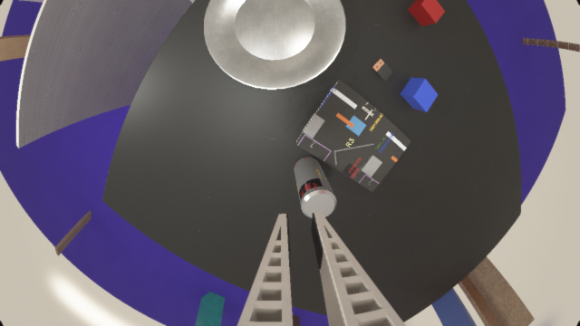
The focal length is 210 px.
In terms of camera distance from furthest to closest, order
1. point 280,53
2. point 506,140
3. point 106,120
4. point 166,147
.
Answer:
point 106,120 → point 506,140 → point 166,147 → point 280,53

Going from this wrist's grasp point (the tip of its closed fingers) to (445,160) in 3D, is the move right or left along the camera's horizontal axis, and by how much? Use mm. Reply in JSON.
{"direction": "right", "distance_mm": 402}

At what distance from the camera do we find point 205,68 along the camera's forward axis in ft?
1.06

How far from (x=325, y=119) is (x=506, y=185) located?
888 mm

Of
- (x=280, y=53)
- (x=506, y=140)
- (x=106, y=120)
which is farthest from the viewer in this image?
(x=106, y=120)

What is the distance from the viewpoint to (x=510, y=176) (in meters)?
0.49

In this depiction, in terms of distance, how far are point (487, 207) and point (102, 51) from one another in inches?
60.87

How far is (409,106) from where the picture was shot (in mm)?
373

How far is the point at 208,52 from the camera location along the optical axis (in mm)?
311

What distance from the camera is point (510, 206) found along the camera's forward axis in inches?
22.71

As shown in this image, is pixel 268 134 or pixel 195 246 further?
pixel 195 246

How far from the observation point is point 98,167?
4.146 feet

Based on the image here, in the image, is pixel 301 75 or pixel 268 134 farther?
pixel 268 134

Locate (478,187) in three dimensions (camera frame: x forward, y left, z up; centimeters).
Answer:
(48.9, -64.9, -8.6)

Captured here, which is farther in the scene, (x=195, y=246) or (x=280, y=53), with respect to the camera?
(x=195, y=246)

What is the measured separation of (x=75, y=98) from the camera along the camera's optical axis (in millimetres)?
411

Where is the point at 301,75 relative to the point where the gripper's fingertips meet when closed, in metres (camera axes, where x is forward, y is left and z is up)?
(0.203, -0.013, 0.185)

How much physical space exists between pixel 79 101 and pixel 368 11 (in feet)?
3.05

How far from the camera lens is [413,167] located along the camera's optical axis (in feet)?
1.42

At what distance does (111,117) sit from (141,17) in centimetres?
105.2

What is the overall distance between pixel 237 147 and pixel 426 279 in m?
0.95

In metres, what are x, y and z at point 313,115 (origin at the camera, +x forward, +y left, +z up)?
(0.371, -0.044, 0.088)

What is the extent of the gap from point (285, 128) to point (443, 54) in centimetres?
40.2

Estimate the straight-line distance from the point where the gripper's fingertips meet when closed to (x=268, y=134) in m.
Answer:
0.28

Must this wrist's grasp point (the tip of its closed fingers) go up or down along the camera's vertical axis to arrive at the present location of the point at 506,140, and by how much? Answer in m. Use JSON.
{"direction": "up", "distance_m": 0.114}

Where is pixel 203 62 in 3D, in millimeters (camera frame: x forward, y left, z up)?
(318, 156, 181)

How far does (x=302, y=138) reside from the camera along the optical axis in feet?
1.23
